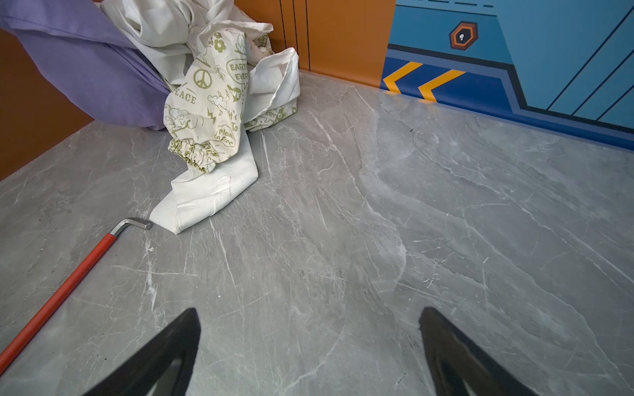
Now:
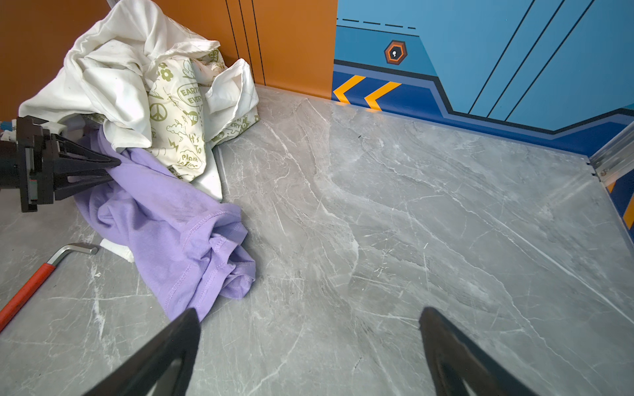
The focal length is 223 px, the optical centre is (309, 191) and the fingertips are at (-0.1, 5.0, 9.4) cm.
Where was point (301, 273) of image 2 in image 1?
[342, 273]
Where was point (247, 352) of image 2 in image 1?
[285, 346]
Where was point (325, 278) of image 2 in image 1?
[368, 281]
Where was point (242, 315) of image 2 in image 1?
[281, 308]
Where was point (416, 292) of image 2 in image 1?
[472, 311]
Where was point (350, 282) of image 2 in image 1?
[396, 290]
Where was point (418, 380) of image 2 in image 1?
out of view
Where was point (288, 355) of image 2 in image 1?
[327, 357]
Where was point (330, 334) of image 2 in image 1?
[372, 342]
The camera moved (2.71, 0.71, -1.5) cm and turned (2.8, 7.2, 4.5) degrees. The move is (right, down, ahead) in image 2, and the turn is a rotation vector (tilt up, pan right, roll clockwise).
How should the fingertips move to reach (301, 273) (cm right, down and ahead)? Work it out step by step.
Match in image 1: (342, 273)
Lens distortion: small
With the camera's turn undone = (342, 273) rotated by (-2.8, -7.2, -4.5) degrees = (321, 283)
Shift in x = 321 − 301 = 20 px
Pixels from centre = 321 − 309 = 12 px
Depth = (focal length × move right − pixels from centre × move ahead) ÷ shift = (223 × 2.71 − 12 × (-1.5)) ÷ 20 = (604.33 − (-18)) ÷ 20 = 622.33 ÷ 20 = 31.1 cm
Right of the camera ≈ -1.2 cm
Down from the camera ≈ 10.8 cm
From the fingertips = (right, down, depth) − fingertips = (-1.2, 10.8, 31.1) − (-0.1, 5.0, 9.4) = (-1.1, 5.8, 21.7) cm
Between the fingers? no
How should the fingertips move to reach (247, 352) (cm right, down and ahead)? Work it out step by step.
Match in image 1: (285, 346)
Lens distortion: small
With the camera's turn undone = (285, 346) rotated by (-2.8, -7.2, -4.5) degrees = (268, 369)
Shift in x = 268 − 247 = 21 px
Pixels from centre = 268 − 309 = -41 px
Depth = (focal length × move right − pixels from centre × move ahead) ÷ shift = (223 × 2.71 − (-41) × (-1.5)) ÷ 21 = (604.33 − 61.5) ÷ 21 = 542.83 ÷ 21 = 25.8 cm
Right of the camera ≈ -7.2 cm
Down from the camera ≈ 17.5 cm
From the fingertips = (right, down, depth) − fingertips = (-7.2, 17.5, 25.8) − (-0.1, 5.0, 9.4) = (-7.1, 12.5, 16.4) cm
Between the fingers? no
